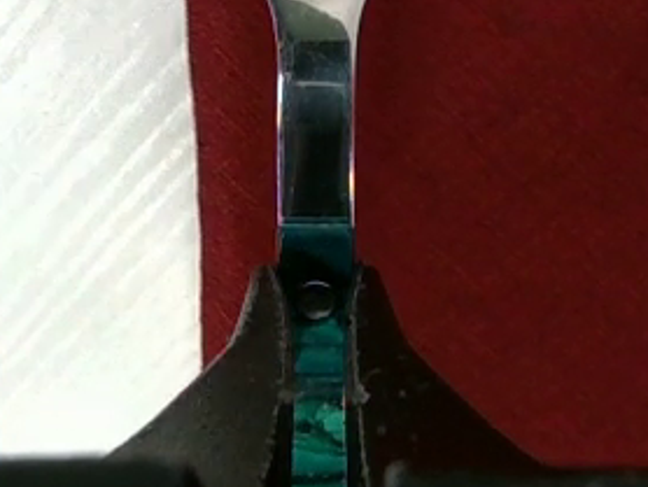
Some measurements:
Operator: Say how far the spot at (448, 38) is from the spot at (280, 124). Answer in centimeters. Roughly is fine.
Robot: about 4cm
Operator: whether the spot at (280, 124) is farther from the viewer than the spot at (159, 64)
Write 1 for yes and 0 for no.
Robot: 0
Operator: How far away does the spot at (448, 38) sit from the point where this was shot (centimeters)? Roughly is fine.
Robot: about 16cm
Operator: What's the range from the camera to the spot at (82, 59) (centimeters)? Roughly is fine.
Robot: about 17cm
